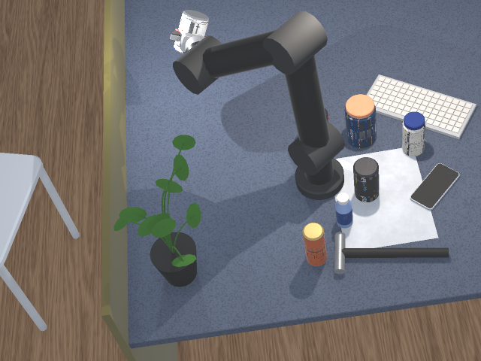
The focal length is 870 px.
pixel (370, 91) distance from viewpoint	2.54 m
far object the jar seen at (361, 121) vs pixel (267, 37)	the jar seen at (361, 121)
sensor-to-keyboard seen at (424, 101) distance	2.48 m
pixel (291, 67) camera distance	1.96 m
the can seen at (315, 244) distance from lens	2.14 m
